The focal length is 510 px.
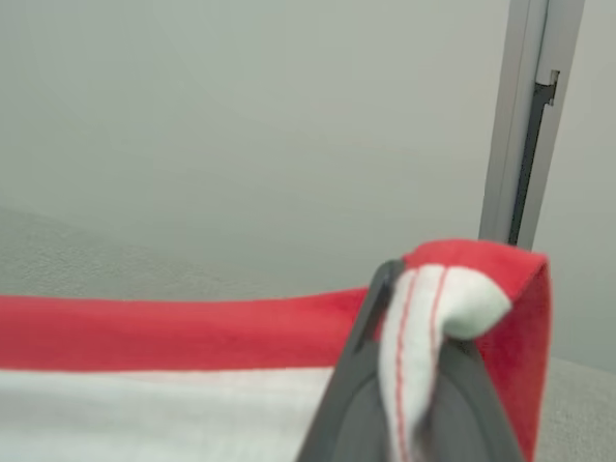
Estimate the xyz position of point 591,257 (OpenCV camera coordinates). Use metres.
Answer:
(0.312, 0.028, 0.519)

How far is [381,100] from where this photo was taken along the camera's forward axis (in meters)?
0.588

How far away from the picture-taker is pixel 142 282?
41.2 centimetres

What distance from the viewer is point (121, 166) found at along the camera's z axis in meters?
0.884

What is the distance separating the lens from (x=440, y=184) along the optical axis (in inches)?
23.08

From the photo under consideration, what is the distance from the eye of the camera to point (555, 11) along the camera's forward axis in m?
0.457

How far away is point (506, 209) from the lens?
560 mm

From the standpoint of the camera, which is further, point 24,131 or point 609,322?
point 24,131

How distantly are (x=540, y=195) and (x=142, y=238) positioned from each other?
2.185 feet

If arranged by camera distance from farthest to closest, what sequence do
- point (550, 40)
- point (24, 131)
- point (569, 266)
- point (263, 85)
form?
point (24, 131) → point (263, 85) → point (569, 266) → point (550, 40)

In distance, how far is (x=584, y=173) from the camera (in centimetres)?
49.1

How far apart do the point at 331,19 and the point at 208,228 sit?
385 mm

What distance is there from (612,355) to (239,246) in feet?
1.792

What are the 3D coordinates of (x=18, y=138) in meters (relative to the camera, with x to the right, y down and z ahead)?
(-0.500, -0.162, 1.008)

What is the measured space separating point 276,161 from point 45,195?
1.787 ft

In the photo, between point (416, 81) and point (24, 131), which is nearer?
point (416, 81)

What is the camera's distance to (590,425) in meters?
0.257

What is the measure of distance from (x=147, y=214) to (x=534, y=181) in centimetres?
62.5

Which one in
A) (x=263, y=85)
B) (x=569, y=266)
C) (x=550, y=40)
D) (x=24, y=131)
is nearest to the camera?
(x=550, y=40)

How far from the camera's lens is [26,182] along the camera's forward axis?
1.054 metres

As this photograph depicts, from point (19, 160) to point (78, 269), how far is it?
0.714 m

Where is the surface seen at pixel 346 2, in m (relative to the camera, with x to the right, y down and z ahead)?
(0.042, -0.250, 0.567)
